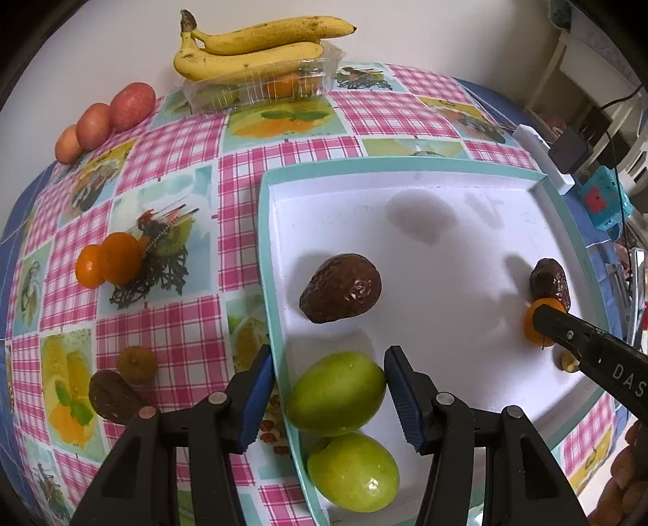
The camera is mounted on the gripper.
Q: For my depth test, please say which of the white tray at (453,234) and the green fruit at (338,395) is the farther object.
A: white tray
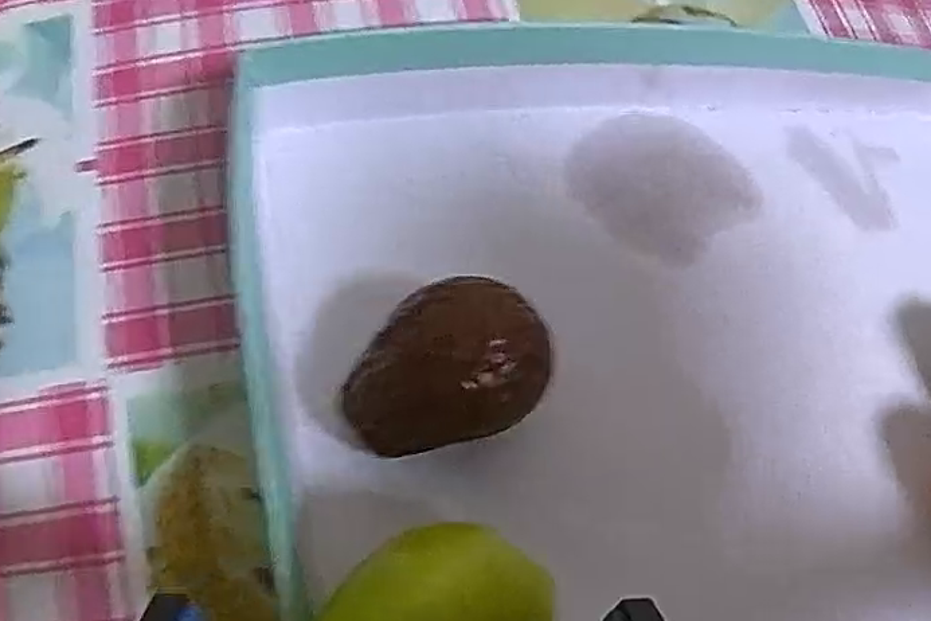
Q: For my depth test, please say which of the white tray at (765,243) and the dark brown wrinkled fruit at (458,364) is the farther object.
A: white tray
